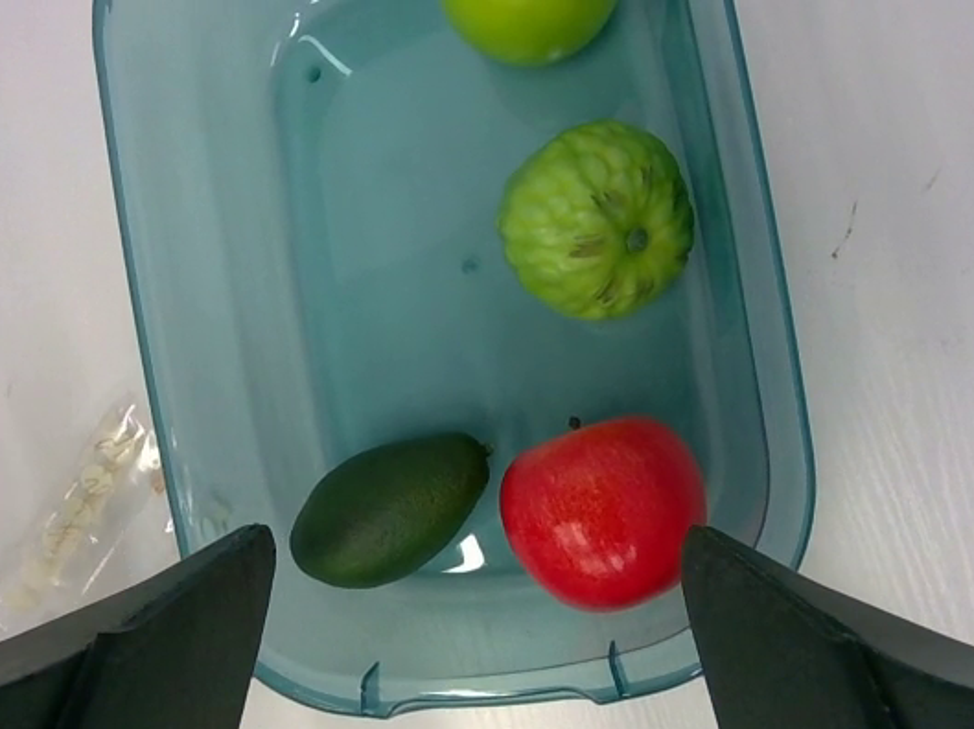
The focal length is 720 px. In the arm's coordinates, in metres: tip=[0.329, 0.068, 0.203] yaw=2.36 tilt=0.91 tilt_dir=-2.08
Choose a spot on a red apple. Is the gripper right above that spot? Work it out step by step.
Red apple: pixel (599, 505)
Spot straight below the gripper: (581, 502)
Error right in the picture ≈ 0.006 m
Error up in the picture ≈ -0.001 m
Picture right, in the arm's axes = (cos(yaw), sin(yaw)) = (cos(2.36), sin(2.36)) = (-0.710, 0.704)
Picture up, in the arm's axes = (-sin(yaw), cos(yaw)) = (-0.704, -0.710)
Move = error right × picture right + error up × picture up = 0.006 × (-0.710, 0.704) + (-0.001) × (-0.704, -0.710) = (-0.004, 0.005) m
Goal = tip + move = (0.329, 0.068) + (-0.004, 0.005) = (0.325, 0.073) m
Length of the move = √((-0.004)² + 0.005²) = 0.006 m
Lined up (within 0.02 m)? 0.006 < 0.02, so yes
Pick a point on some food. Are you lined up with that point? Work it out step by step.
Food: pixel (595, 225)
Spot straight below the gripper: (581, 502)
Error right in the picture ≈ 0.005 m
Error up in the picture ≈ 0.098 m
Picture right, in the arm's axes = (cos(yaw), sin(yaw)) = (cos(2.36), sin(2.36)) = (-0.710, 0.704)
Picture up, in the arm's axes = (-sin(yaw), cos(yaw)) = (-0.704, -0.710)
Move = error right × picture right + error up × picture up = 0.005 × (-0.710, 0.704) + 0.098 × (-0.704, -0.710) = (-0.073, -0.066) m
Goal = tip + move = (0.329, 0.068) + (-0.073, -0.066) = (0.256, 0.002) m
Length of the move = √((-0.073)² + (-0.066)²) = 0.098 m
Lined up (within 0.02 m)? 0.098 ≥ 0.02, so no
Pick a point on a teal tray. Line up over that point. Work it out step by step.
Teal tray: pixel (313, 155)
Spot straight below the gripper: (581, 502)
Error right in the picture ≈ -0.151 m
Error up in the picture ≈ 0.170 m
Picture right, in the arm's axes = (cos(yaw), sin(yaw)) = (cos(2.36), sin(2.36)) = (-0.710, 0.704)
Picture up, in the arm's axes = (-sin(yaw), cos(yaw)) = (-0.704, -0.710)
Move = error right × picture right + error up × picture up = -0.151 × (-0.710, 0.704) + 0.170 × (-0.704, -0.710) = (-0.012, -0.227) m
Goal = tip + move = (0.329, 0.068) + (-0.012, -0.227) = (0.317, -0.159) m
Length of the move = √((-0.012)² + (-0.227)²) = 0.227 m
Already lined up (within 0.02 m)? 0.227 ≥ 0.02, so no
